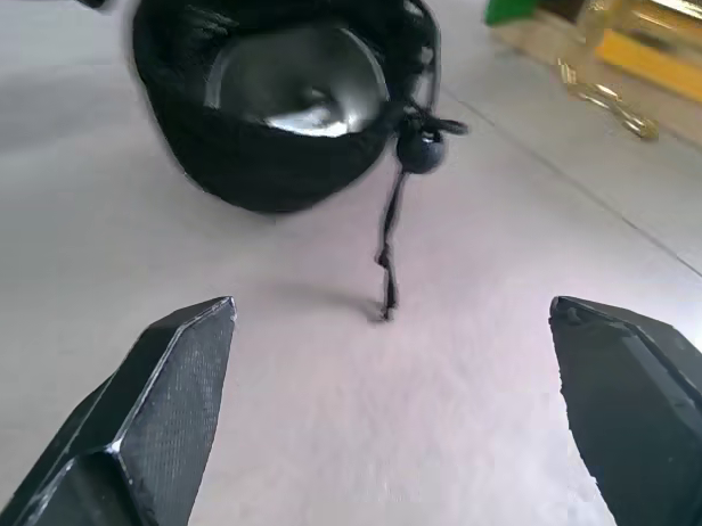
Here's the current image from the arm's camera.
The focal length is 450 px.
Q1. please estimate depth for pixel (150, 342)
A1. ~7.3 cm

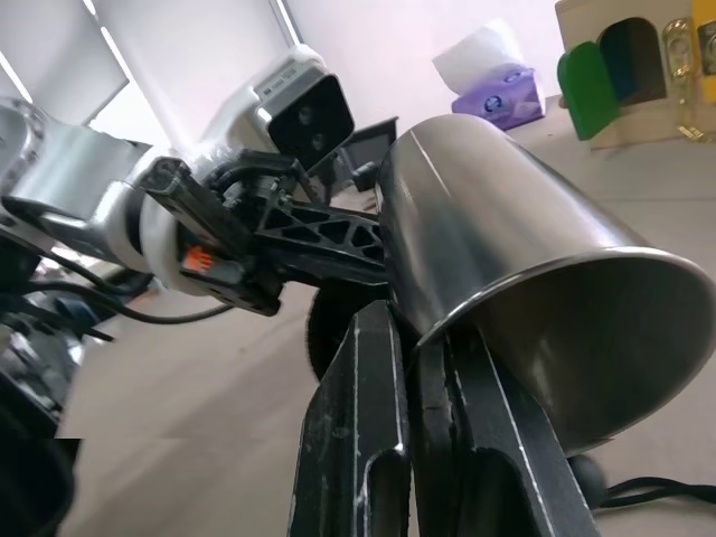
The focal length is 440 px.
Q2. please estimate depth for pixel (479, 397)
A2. ~6.2 cm

